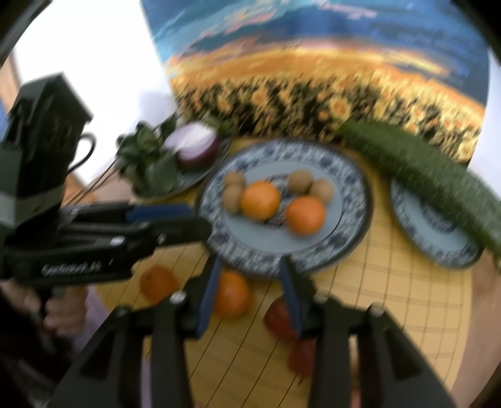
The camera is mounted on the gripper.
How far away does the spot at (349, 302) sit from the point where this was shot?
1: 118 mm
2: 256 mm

1

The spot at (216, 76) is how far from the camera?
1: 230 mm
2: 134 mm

1

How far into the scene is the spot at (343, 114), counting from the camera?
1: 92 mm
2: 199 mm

2

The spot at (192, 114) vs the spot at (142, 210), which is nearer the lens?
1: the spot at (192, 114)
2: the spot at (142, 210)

2

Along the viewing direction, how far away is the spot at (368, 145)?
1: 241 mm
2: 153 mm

2

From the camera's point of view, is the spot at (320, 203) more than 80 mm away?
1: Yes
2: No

1

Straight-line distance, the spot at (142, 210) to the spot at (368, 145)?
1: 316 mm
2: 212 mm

2

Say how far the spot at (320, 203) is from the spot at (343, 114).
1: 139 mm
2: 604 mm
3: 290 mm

1

